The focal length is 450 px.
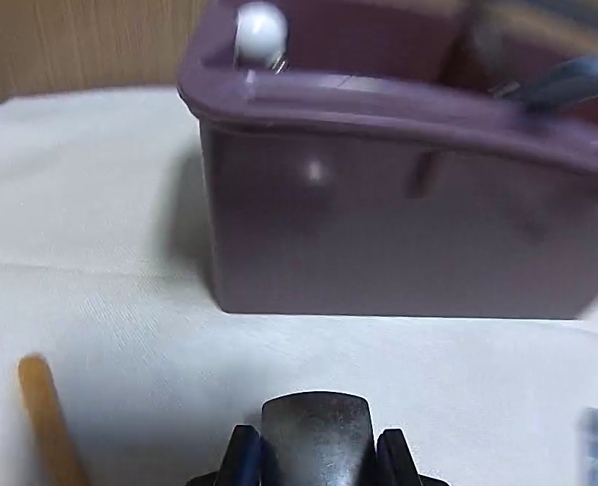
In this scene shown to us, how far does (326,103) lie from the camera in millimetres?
98

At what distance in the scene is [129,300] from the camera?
17.6cm

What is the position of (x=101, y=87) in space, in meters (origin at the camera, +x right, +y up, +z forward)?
(-0.144, 0.119, 0.299)

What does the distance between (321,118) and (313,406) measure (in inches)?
2.94

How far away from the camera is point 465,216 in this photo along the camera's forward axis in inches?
5.37

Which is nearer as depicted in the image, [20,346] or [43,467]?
[43,467]

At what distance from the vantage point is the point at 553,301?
0.180 metres

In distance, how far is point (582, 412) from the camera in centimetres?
15.9

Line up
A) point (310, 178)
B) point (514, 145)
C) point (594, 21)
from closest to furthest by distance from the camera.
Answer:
1. point (514, 145)
2. point (310, 178)
3. point (594, 21)

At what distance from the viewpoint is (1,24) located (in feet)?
0.824

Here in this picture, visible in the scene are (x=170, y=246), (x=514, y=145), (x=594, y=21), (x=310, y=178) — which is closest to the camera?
(x=514, y=145)

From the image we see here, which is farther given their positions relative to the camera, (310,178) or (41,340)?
(41,340)

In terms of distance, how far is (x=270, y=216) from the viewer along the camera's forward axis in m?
0.136

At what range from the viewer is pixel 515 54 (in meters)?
0.165

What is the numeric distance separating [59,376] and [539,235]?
0.184 metres

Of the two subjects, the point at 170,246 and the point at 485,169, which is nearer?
the point at 485,169

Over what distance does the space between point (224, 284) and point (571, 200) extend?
0.124 meters

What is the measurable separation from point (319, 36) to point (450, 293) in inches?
4.50

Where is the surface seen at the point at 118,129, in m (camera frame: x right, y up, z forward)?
(-0.109, 0.073, 0.256)

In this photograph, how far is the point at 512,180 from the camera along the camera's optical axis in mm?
123

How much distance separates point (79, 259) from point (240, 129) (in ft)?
0.400

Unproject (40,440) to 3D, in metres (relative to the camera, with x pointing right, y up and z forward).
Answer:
(-0.093, -0.066, 0.130)

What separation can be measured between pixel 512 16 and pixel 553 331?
0.685 feet
